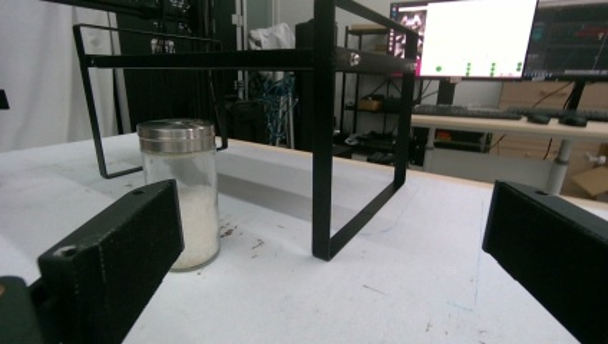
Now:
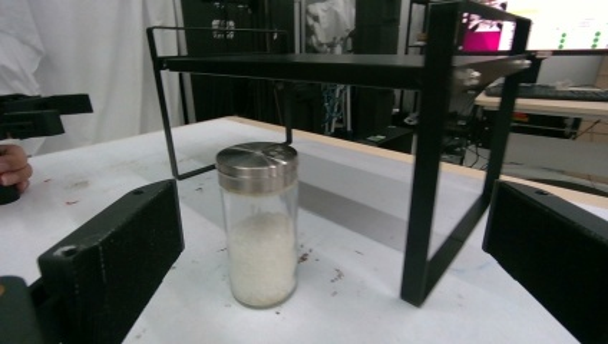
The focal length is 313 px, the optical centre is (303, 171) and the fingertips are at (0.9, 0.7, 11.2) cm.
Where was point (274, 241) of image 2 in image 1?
[193, 203]
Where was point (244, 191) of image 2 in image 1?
[164, 152]
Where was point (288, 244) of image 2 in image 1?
[208, 207]
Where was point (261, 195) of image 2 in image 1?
[180, 156]
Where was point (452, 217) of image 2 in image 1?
[366, 197]
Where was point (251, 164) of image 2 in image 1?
[171, 128]
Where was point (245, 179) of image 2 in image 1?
[165, 141]
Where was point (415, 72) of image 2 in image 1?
[308, 54]
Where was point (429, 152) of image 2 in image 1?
[319, 124]
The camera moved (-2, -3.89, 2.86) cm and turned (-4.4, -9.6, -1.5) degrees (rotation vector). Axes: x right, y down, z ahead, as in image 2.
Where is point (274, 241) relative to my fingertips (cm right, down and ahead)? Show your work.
Match in image 1: (193, 203)
Lens distortion: small
Corrected for the turn = (193, 203) rotated by (4.4, 9.6, 1.5) degrees = (249, 176)
Disparity in y = 176 - 241 = -65 px
Pixels from centre = 176 - 171 = 5 px
Depth = (focal length · move down - pixels from centre · move ahead) / disparity = (313 · (-3.89) - 5 · 2.86) / (-65) = (-1217.57 - 14.3) / (-65) = -1231.87 / (-65) = 19.0 cm
Right of the camera = (x - centre x) · depth / focal length = (274 - 303) · 19.0 / 313 = -1.8 cm
Down from the camera = (y - centre y) · depth / focal length = (241 - 171) · 19.0 / 313 = 4.2 cm
From the fingertips = (right, down, depth) - fingertips = (-1.8, 4.2, 19.0) - (0.9, 0.7, 11.2) = (-2.7, 3.5, 7.8) cm
Would closing now pinch that exact spot? no
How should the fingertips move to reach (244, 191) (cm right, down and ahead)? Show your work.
Match in image 1: (164, 152)
Lens distortion: small
Corrected for the turn = (164, 152) rotated by (4.4, 9.6, 1.5) degrees = (223, 127)
Disparity in y = 127 - 191 = -64 px
Pixels from centre = 127 - 171 = -44 px
Depth = (focal length · move down - pixels from centre · move ahead) / disparity = (313 · (-3.89) - (-44) · 2.86) / (-64) = (-1217.57 - (-125.84)) / (-64) = -1091.73 / (-64) = 17.1 cm
Right of the camera = (x - centre x) · depth / focal length = (244 - 303) · 17.1 / 313 = -3.2 cm
Down from the camera = (y - centre y) · depth / focal length = (191 - 171) · 17.1 / 313 = 1.1 cm
From the fingertips = (right, down, depth) - fingertips = (-3.2, 1.1, 17.1) - (0.9, 0.7, 11.2) = (-4.1, 0.4, 5.9) cm
Would closing now pinch that exact spot? no
